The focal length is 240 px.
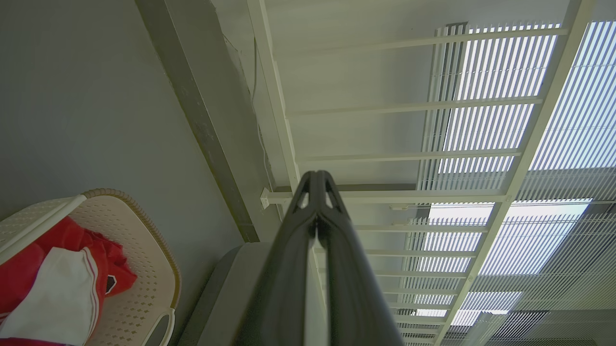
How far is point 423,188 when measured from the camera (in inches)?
39.89

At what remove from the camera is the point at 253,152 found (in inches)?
37.24

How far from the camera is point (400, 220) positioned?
1.125m

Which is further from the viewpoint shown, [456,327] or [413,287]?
[456,327]

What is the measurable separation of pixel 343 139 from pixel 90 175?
2.879 feet

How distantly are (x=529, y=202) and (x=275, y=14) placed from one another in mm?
1349

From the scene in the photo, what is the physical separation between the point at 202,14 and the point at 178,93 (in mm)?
238

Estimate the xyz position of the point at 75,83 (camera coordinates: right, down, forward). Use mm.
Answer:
(-405, -145, 389)

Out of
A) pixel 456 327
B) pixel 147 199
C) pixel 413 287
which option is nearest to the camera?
pixel 147 199

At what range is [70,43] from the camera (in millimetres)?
380

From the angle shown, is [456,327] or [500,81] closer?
[500,81]

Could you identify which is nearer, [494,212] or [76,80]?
[76,80]

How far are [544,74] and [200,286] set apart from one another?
125.0cm

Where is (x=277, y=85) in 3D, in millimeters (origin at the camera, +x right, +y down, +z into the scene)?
(-88, -244, 710)

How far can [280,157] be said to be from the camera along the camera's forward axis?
1116 mm

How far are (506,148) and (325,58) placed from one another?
2.498ft

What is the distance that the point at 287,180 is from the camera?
3.884ft

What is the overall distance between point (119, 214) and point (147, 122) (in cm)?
26.1

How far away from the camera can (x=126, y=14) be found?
48.4 cm

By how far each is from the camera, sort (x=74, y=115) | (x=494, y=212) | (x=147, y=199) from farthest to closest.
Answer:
(x=494, y=212) > (x=147, y=199) > (x=74, y=115)

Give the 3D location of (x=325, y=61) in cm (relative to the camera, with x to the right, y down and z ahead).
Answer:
(7.0, -39.6, 88.2)

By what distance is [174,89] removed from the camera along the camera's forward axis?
61.9 cm

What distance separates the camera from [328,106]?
3.242 ft
